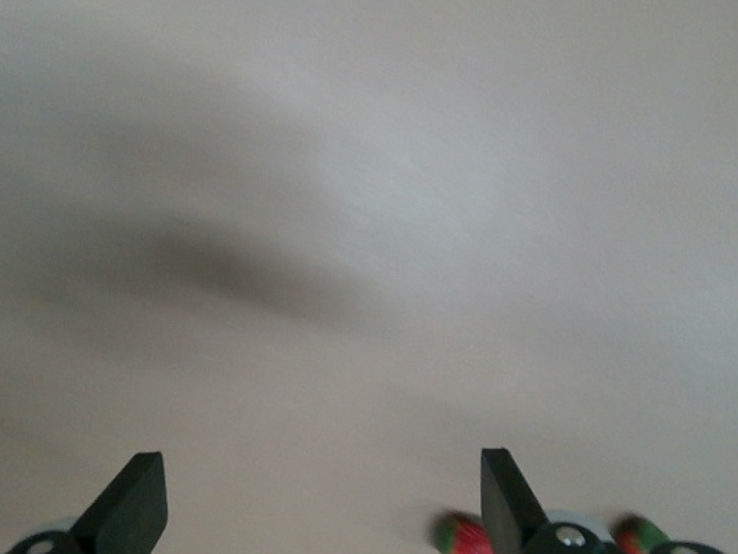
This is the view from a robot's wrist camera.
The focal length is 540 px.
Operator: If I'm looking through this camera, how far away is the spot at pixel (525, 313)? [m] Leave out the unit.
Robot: 0.312
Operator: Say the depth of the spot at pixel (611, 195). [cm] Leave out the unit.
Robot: 30.3
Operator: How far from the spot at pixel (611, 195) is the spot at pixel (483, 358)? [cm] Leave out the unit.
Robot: 11.7
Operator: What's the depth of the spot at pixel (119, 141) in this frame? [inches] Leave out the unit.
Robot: 10.2
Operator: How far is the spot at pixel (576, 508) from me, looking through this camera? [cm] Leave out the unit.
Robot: 35.1
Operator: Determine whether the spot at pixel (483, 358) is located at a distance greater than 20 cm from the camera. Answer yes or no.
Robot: yes
